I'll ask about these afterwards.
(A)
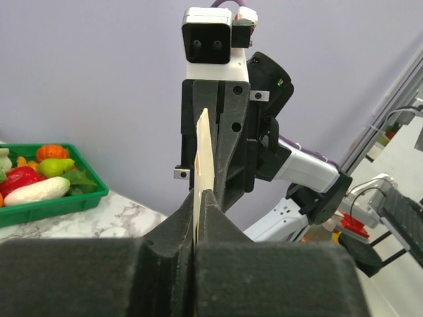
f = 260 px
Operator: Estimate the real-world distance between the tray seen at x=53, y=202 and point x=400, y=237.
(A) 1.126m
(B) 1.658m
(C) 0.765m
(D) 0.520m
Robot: (C) 0.765m
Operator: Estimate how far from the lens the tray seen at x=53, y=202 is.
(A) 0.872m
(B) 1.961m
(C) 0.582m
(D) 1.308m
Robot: (C) 0.582m
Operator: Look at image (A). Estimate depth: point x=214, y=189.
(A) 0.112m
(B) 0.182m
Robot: (B) 0.182m
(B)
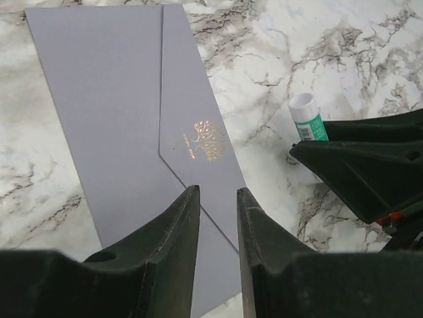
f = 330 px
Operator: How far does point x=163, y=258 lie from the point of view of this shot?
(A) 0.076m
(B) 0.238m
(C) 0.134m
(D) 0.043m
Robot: (A) 0.076m
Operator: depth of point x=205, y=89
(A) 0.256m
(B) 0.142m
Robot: (A) 0.256m
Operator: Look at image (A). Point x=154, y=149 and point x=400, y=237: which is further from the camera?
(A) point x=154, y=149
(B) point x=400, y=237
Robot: (A) point x=154, y=149
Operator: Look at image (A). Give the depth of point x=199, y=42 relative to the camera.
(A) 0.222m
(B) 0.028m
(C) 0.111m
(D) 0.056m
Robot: (A) 0.222m
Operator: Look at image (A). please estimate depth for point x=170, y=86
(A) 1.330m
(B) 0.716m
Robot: (B) 0.716m
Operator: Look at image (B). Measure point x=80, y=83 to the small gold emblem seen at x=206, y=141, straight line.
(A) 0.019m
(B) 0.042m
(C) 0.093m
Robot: (C) 0.093m
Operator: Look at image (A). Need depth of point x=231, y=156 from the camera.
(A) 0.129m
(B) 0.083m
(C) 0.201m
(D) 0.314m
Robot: (C) 0.201m
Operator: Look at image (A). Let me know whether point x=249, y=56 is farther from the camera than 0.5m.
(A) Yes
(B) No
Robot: (A) Yes
